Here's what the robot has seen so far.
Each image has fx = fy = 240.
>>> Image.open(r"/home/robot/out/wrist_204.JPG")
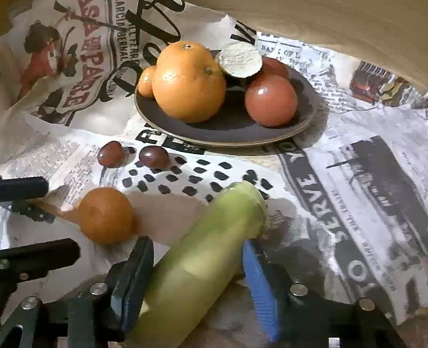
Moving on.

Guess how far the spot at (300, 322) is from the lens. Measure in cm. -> 5.9 cm
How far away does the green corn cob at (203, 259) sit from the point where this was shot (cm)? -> 10.8 cm
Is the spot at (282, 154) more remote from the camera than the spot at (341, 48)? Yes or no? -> no
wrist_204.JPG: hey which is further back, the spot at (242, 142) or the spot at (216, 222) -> the spot at (242, 142)
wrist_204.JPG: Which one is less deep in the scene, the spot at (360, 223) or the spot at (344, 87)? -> the spot at (360, 223)
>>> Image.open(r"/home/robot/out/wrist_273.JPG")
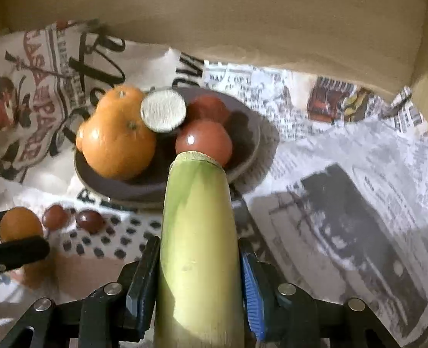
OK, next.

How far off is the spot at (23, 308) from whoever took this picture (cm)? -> 11.7 cm
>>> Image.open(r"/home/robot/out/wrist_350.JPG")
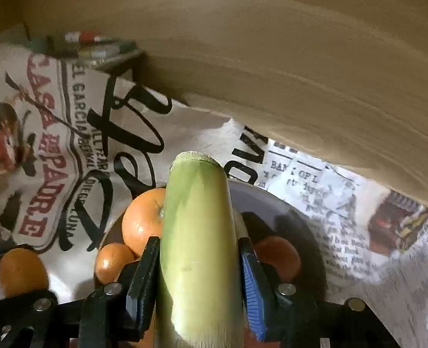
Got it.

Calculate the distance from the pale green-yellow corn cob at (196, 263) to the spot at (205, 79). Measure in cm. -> 22.5 cm
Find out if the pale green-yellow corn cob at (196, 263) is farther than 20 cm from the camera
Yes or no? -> no
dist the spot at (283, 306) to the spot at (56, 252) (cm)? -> 21.7 cm
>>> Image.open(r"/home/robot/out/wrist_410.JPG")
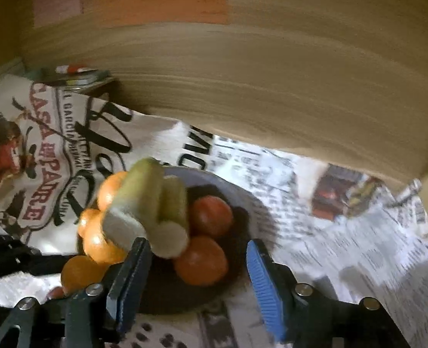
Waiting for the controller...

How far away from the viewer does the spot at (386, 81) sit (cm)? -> 21.4 cm
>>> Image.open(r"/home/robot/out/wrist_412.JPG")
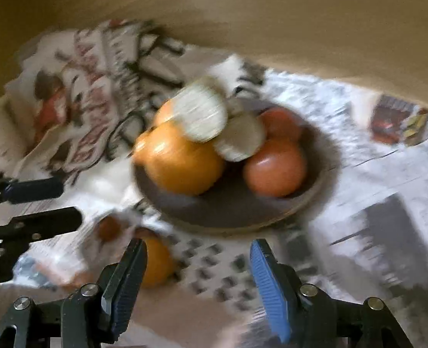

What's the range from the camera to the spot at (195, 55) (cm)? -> 29.2 cm
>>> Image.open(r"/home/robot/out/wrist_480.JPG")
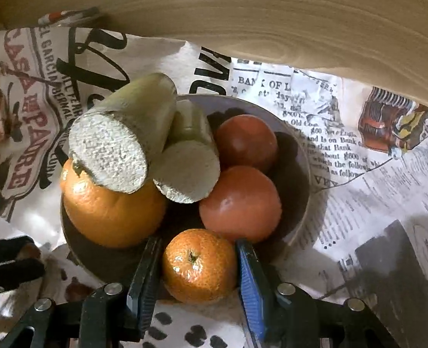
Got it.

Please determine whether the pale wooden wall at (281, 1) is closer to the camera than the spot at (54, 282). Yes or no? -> no
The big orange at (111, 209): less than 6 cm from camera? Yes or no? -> no
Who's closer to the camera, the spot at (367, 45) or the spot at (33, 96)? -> the spot at (367, 45)
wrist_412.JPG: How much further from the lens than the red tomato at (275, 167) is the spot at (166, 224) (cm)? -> 3.0 cm
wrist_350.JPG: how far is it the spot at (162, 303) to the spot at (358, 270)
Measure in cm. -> 22.1 cm
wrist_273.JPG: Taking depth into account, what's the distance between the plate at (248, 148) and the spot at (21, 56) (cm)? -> 35.8 cm
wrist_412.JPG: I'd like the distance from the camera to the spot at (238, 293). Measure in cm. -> 15.1 cm
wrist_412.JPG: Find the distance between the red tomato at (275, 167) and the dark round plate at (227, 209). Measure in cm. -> 5.4 cm
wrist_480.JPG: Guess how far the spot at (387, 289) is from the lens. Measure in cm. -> 11.7 cm
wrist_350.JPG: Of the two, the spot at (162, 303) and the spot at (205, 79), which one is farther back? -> the spot at (205, 79)
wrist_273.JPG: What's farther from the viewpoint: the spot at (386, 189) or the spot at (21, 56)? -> the spot at (21, 56)
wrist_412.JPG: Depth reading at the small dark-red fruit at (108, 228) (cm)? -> 19.6 cm
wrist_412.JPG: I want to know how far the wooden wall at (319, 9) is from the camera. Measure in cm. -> 22.7 cm
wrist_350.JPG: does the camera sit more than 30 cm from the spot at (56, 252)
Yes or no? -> no
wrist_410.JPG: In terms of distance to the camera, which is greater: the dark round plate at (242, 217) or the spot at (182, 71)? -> the spot at (182, 71)
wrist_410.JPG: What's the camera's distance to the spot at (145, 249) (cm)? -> 10.1 cm
